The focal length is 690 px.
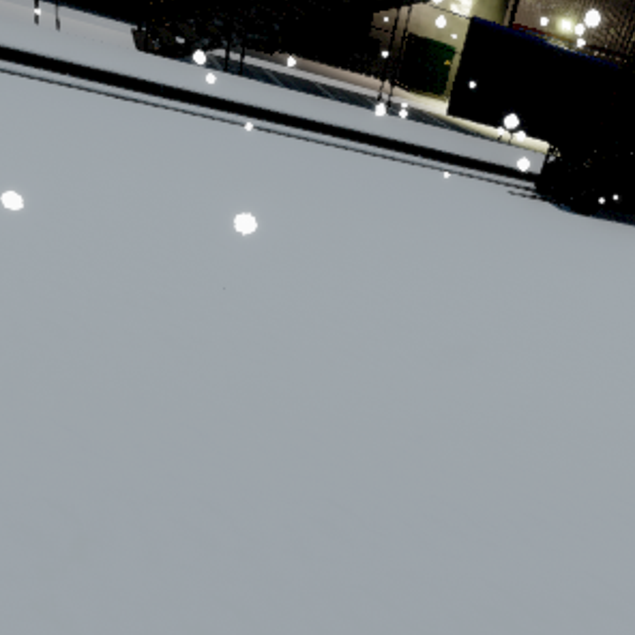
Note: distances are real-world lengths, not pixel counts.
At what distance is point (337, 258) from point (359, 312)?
1317mm

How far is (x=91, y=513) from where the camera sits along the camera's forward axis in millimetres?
3087

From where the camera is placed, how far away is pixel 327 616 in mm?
2733

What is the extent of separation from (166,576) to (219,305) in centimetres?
286

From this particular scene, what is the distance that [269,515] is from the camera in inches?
129

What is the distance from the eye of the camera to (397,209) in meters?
9.57

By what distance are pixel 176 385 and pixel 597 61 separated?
15.8 meters

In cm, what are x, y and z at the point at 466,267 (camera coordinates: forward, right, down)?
(792, 172, -53)

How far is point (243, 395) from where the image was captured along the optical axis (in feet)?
14.1

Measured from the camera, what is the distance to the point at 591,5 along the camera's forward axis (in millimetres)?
20057

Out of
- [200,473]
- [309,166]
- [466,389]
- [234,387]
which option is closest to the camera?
[200,473]

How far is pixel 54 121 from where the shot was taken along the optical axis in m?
9.28

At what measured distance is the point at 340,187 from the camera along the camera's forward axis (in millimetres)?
9841

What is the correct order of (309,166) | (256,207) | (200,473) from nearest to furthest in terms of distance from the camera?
(200,473) → (256,207) → (309,166)

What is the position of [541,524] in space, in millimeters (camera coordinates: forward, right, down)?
(3626, 1270, 1166)

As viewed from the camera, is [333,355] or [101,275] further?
[101,275]

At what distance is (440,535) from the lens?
337cm

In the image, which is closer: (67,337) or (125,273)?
(67,337)

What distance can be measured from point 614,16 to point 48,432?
19751 mm

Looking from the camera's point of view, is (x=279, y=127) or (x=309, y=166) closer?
(x=309, y=166)

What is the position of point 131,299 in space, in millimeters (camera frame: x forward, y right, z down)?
(5220, -1276, -74)

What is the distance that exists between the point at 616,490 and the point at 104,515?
9.99ft

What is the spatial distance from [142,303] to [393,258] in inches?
124
